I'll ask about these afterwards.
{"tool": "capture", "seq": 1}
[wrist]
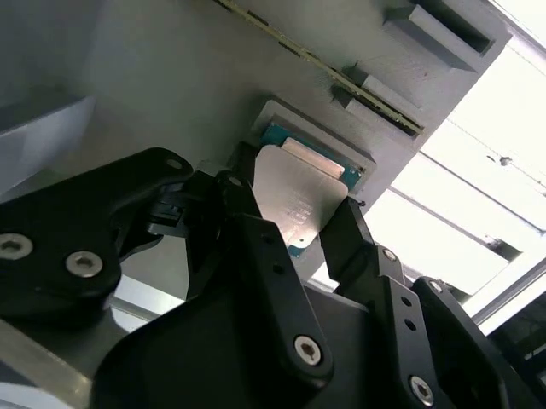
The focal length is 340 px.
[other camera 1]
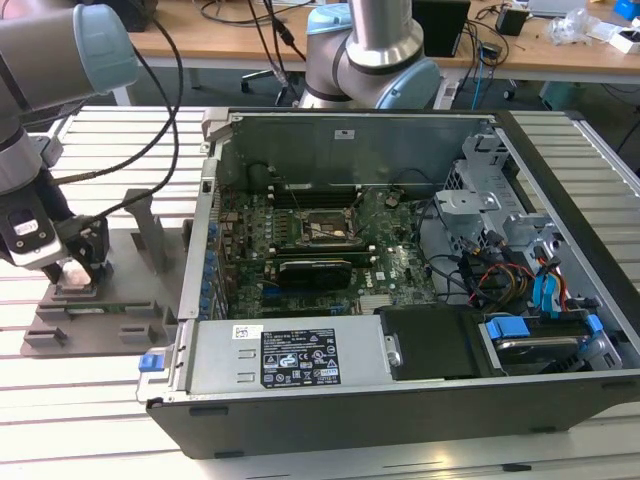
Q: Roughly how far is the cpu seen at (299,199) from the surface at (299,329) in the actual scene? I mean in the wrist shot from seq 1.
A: About 83 millimetres.
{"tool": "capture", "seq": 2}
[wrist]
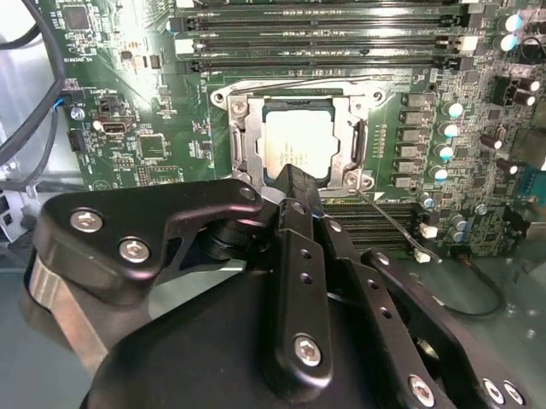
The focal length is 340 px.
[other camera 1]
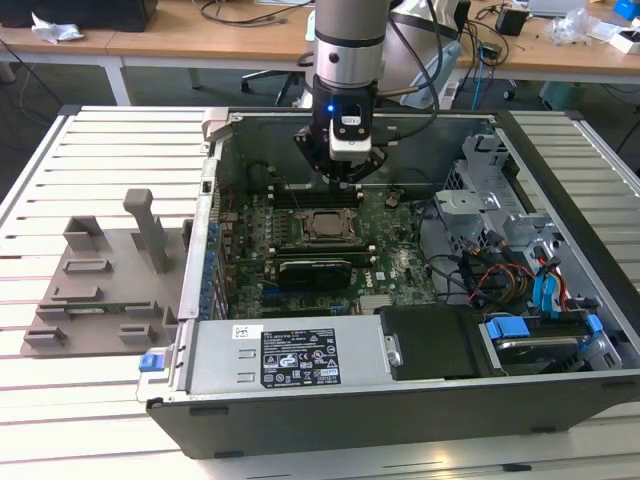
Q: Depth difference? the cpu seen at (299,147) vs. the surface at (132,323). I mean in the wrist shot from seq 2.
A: That's about 141 millimetres.
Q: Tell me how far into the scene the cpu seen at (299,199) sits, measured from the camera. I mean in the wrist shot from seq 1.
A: That's 143 millimetres.
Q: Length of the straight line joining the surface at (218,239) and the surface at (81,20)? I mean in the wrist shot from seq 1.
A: Around 113 millimetres.
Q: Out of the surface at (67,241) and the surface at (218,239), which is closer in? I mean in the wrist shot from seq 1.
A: Should be the surface at (67,241).
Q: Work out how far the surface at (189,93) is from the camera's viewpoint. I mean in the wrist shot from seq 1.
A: Close to 150 millimetres.
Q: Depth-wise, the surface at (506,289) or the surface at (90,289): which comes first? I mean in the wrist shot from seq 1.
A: I'd say the surface at (90,289).
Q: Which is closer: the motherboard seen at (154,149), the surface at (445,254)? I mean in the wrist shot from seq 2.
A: The motherboard seen at (154,149) is nearer.
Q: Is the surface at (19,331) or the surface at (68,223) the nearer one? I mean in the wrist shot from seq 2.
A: The surface at (68,223), I think.
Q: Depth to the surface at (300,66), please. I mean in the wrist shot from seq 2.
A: That's 193 millimetres.
